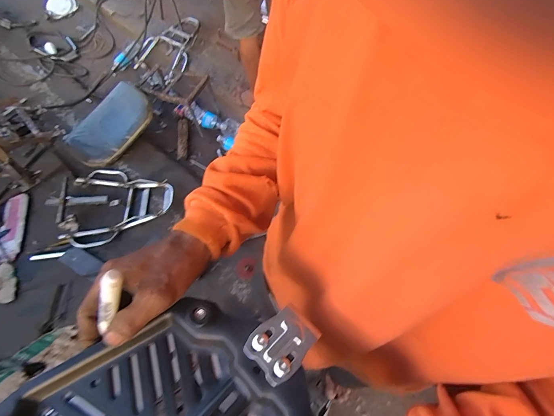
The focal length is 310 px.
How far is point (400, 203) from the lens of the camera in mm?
198

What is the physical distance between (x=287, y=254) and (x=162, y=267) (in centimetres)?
15.2

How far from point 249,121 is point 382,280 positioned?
0.780 feet

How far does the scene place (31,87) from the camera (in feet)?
6.409

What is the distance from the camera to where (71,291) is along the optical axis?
4.111ft

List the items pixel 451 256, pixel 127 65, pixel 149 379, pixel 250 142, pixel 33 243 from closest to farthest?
pixel 451 256 < pixel 149 379 < pixel 250 142 < pixel 33 243 < pixel 127 65

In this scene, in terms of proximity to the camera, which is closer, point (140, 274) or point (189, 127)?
point (140, 274)

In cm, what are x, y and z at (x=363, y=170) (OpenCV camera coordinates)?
(5.6, -2.5, 21.0)

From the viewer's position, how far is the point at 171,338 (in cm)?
28.6

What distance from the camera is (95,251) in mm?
1356

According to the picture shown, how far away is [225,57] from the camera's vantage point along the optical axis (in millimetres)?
1996

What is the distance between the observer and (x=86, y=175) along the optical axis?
61.01 inches

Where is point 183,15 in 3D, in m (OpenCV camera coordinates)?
(-0.661, -1.352, 2.175)

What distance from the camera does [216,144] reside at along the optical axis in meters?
1.810

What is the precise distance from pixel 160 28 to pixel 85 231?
1570mm

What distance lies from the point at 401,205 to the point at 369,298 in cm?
10.0

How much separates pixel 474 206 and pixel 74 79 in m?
2.550

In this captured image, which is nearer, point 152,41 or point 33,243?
point 33,243

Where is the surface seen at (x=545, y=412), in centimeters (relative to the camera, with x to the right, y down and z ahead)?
(18.3, 13.9, 22.4)

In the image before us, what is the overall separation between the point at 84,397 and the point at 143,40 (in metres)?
2.396

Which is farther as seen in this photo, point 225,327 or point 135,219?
point 135,219

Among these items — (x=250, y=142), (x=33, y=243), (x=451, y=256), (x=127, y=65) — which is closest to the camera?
(x=451, y=256)

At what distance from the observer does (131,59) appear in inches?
84.10
